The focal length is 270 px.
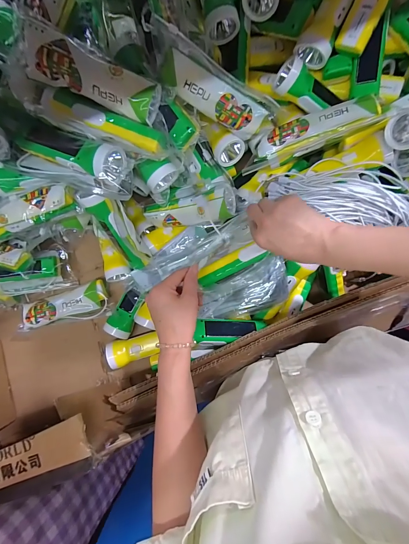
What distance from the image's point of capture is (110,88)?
32.8 centimetres

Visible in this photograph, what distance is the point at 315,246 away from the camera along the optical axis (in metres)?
0.303

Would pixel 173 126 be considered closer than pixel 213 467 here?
No

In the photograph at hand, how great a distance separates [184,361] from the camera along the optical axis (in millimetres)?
331

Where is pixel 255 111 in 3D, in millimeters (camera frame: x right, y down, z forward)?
(78, -244, 404)

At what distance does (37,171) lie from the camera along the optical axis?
15.02 inches

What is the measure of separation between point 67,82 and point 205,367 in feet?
1.431

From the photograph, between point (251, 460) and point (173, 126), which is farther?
point (173, 126)

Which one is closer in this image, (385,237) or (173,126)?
(385,237)

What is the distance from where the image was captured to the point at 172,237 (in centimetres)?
51.9

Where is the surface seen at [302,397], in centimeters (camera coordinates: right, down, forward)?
(8.4, 10.8, 22.7)

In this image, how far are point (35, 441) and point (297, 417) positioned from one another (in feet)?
1.222

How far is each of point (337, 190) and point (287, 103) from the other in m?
0.193

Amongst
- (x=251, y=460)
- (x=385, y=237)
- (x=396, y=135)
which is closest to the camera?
(x=251, y=460)

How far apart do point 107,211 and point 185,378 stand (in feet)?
0.906

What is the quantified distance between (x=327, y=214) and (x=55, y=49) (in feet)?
1.344

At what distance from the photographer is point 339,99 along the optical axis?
435 millimetres

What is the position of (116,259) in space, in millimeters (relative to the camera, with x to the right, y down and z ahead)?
(-177, -26, 536)

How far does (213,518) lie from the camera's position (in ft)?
0.653

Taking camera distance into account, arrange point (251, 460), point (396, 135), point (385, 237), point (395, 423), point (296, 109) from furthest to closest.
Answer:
point (296, 109), point (396, 135), point (385, 237), point (251, 460), point (395, 423)

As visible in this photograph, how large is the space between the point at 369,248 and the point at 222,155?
29.2 cm

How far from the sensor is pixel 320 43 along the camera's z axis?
37.8 centimetres

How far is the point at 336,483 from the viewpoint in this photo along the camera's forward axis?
0.173m
